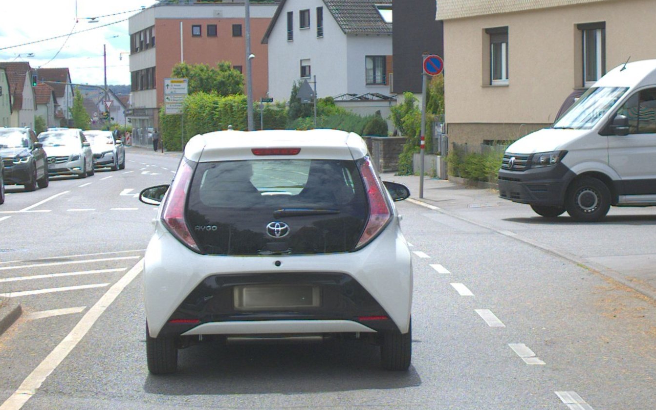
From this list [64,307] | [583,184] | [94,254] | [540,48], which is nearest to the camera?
[64,307]

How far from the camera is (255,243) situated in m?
9.43

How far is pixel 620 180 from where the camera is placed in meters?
25.5

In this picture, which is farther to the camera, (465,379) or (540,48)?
(540,48)

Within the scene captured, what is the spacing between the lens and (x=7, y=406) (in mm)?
9198

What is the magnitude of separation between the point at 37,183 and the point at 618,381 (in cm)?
3282

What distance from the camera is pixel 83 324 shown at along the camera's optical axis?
1260cm

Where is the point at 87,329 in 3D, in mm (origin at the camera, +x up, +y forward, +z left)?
(-910, 12278, 1762)

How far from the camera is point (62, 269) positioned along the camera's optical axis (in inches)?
687

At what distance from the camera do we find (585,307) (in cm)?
1399

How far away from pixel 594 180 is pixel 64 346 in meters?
15.6

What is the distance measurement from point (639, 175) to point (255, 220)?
55.8 ft

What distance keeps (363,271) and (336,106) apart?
67.7 m

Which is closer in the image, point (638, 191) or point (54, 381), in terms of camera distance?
point (54, 381)

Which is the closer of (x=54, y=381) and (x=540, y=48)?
(x=54, y=381)

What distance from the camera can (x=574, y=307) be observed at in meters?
14.0

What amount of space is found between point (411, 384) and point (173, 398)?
53.8 inches

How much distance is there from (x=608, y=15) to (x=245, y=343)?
1080 inches

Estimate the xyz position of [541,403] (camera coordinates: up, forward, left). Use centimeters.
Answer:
(-108, 922, -117)

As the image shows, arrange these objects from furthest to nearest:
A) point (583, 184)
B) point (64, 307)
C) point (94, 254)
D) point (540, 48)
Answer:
point (540, 48)
point (583, 184)
point (94, 254)
point (64, 307)

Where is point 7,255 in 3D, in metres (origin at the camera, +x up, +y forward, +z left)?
(-0.60, 20.12, 3.87)

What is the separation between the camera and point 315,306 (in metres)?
9.57

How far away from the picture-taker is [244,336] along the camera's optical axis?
9375mm
